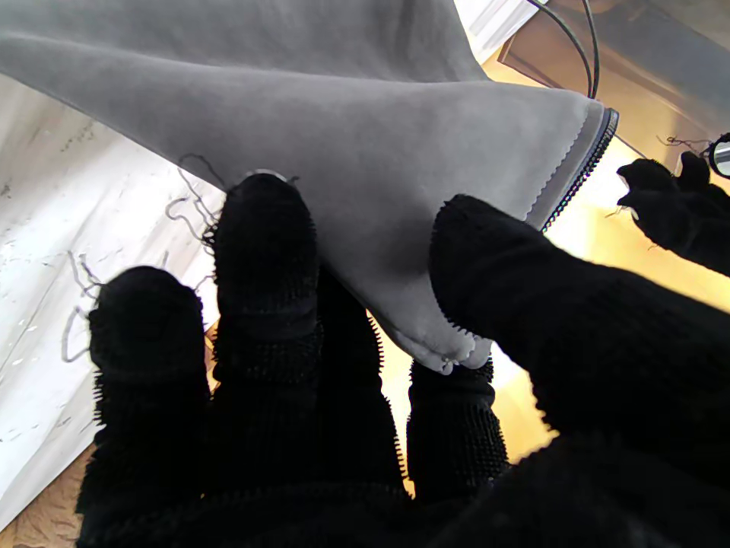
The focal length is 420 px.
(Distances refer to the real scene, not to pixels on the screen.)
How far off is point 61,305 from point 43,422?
0.170m

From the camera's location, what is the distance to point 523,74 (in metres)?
0.708

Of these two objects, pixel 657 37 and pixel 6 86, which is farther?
pixel 657 37

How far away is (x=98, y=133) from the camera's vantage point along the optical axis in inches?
6.66

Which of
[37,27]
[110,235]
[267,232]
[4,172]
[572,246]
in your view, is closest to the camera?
[267,232]

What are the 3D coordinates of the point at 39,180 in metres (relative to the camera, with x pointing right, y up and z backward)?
(-0.131, 0.038, -0.161)

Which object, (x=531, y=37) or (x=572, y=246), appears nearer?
(x=572, y=246)

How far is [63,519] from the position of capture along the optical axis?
46.8 cm

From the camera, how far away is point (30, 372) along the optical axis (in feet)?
0.859

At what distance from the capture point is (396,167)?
124mm

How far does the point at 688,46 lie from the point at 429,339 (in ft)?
3.191

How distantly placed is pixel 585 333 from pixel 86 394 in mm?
431

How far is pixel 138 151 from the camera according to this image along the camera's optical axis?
7.72 inches

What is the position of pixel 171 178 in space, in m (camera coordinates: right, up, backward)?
(-0.110, 0.054, -0.233)

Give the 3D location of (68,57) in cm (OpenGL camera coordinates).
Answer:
(-8.1, 5.9, -11.0)

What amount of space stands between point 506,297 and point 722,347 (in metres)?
0.029

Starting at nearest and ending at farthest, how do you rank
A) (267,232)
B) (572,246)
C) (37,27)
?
1. (267,232)
2. (37,27)
3. (572,246)

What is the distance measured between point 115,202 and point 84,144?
0.153 feet

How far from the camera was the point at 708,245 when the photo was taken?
0.193 meters

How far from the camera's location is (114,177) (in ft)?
0.640

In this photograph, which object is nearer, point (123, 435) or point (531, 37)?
point (123, 435)

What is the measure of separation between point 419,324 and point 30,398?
12.29 inches

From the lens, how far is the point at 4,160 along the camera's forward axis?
0.470 ft
